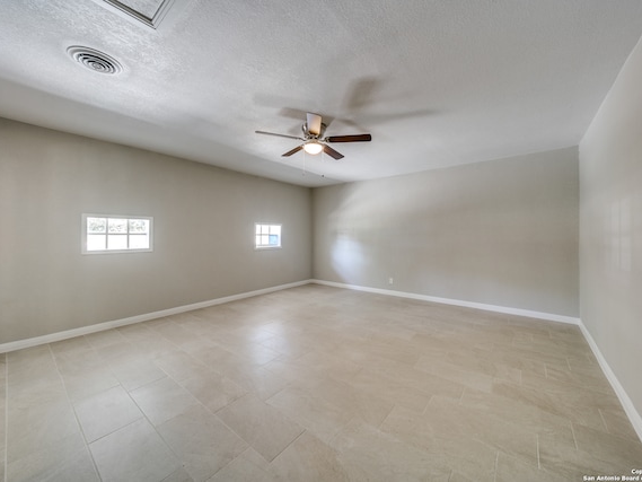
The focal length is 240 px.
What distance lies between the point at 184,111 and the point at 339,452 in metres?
3.47

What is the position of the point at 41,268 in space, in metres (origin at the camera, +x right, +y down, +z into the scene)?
(-3.63, 0.35, 3.13)

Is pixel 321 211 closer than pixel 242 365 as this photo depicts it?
No

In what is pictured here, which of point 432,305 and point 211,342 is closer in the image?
point 211,342

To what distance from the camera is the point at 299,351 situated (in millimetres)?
2948

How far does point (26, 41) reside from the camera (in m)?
1.73

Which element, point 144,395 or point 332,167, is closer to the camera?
point 144,395

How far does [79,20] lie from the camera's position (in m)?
1.57

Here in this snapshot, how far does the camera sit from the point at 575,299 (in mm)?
3847

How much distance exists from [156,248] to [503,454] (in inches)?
193

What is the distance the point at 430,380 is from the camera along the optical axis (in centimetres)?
236

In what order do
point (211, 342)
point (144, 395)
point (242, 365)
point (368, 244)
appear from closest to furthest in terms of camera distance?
point (144, 395), point (242, 365), point (211, 342), point (368, 244)

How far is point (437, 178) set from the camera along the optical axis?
5.10 metres

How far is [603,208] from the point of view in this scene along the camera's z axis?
8.52 ft

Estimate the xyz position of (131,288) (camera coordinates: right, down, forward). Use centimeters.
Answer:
(-303, 75, 386)

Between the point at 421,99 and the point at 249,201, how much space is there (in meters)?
4.11

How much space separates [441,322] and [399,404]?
2.32m

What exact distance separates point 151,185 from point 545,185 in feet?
21.5

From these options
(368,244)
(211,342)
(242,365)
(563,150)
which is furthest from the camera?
(368,244)

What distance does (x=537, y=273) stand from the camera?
4.13 metres

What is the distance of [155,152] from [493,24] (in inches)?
184

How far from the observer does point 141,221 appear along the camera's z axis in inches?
160

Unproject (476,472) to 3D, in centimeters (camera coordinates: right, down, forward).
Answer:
(91, 135, 145)
